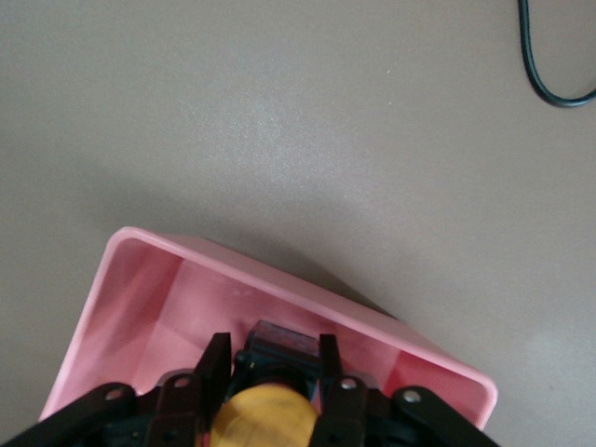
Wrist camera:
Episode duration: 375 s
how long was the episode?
375 s

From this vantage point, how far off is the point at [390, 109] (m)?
0.190 m or so.

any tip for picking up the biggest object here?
Pinch one wall of the pink bin at the rim and lift slowly so it doesn't tip.

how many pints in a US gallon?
There are 8 US pints in a US gallon.

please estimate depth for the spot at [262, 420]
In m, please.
0.111 m or so.

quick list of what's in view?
pink bin, dark cable, black gripper parts, rounded yellow thing, plain grey-beige surface

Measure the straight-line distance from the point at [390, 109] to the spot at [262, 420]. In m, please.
approx 0.157 m

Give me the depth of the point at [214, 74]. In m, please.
0.187 m.

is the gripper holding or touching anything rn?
There's something rounded and yellow between the jaws, but I can't tell if it's being held or is part of the gripper.

